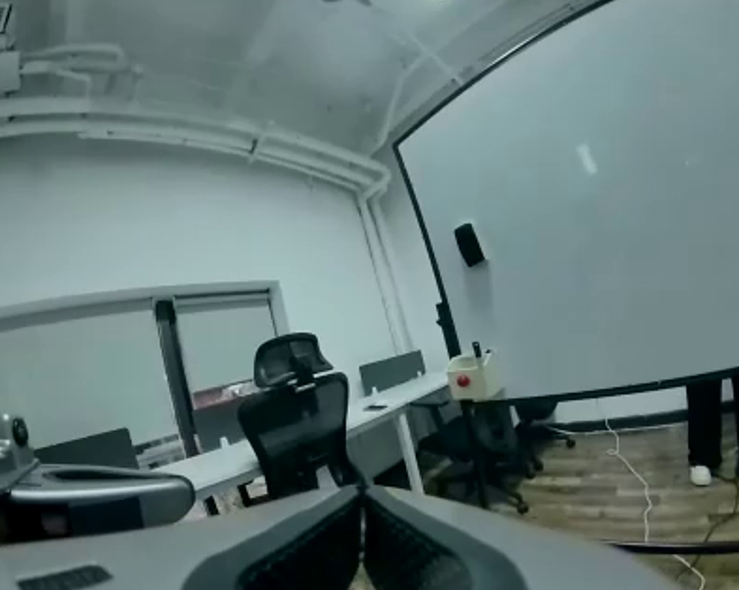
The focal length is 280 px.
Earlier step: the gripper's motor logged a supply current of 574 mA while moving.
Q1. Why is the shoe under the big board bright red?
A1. The shoe visible under the board is white, not red.

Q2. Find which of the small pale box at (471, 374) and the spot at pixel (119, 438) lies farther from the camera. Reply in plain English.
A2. It's the spot at pixel (119, 438).

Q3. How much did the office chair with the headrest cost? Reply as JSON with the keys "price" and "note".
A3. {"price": null, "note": "The photo can't show what the chair cost."}

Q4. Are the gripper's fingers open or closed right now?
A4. Closed, or very nearly.

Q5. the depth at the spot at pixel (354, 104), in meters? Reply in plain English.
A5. 2.85 m.

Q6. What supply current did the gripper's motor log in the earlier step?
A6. 574 mA

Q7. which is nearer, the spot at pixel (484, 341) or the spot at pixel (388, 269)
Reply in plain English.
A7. The spot at pixel (484, 341) is nearer the lens.

